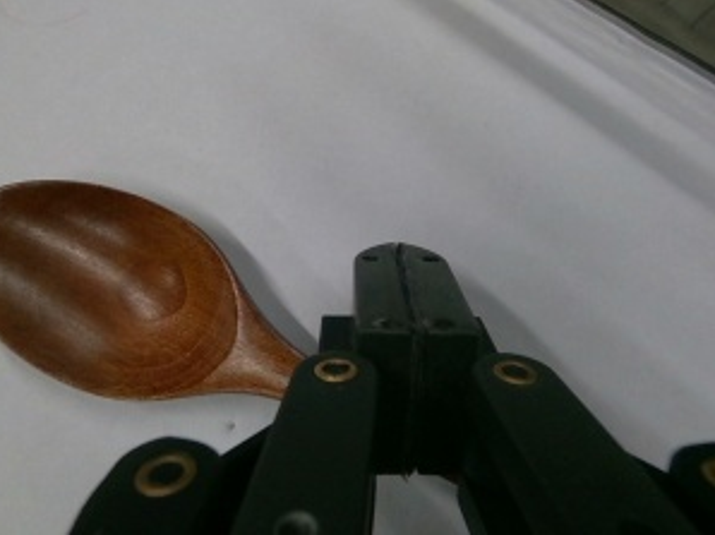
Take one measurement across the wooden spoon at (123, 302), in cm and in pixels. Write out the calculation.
Real size ~ 4.0 cm
Opposite edges: (81, 387), (169, 211)
Size in pixels = sqrt((169 - 81)**2 + (387 - 211)**2) = 197 px
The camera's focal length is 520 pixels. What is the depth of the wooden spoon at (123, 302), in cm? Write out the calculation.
Depth = focal length * real size / size in pixels = 520 * 4.0 / 197 = 10.6 cm
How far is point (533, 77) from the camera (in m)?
0.130
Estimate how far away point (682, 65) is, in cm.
12.7
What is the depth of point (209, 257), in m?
0.108
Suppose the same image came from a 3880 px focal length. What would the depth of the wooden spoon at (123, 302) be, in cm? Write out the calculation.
Depth = focal length * real size / size in pixels = 3880 * 4.0 / 197 = 78.8 cm
